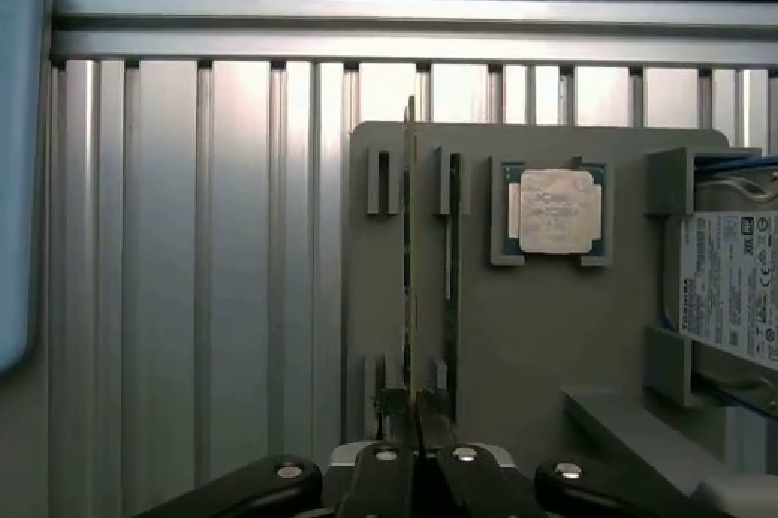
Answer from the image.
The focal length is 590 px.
Question: What would you say the width of the processor chip is? [m] Leave out the unit.
Answer: 0.04

Question: Compare the processor chip with the hard drive: which one is closer to the camera?
Answer: hard drive

